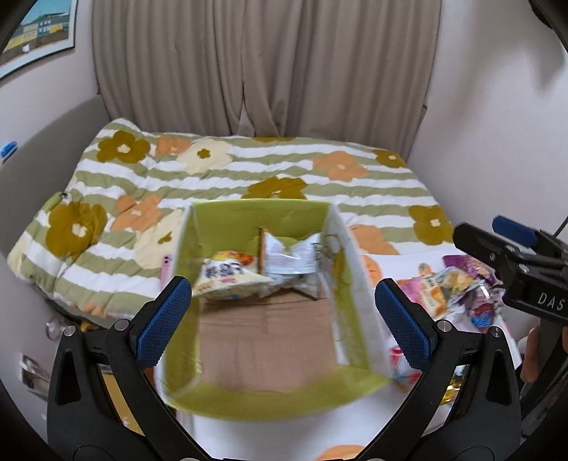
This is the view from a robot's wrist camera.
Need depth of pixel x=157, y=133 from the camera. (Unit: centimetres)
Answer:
111.8
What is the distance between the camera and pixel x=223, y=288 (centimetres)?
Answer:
28.1
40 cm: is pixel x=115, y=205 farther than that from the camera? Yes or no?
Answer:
yes
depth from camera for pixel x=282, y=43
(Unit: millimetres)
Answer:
902
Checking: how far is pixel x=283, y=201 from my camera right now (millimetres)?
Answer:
372
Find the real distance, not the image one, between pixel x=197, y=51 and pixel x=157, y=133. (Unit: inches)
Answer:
21.6
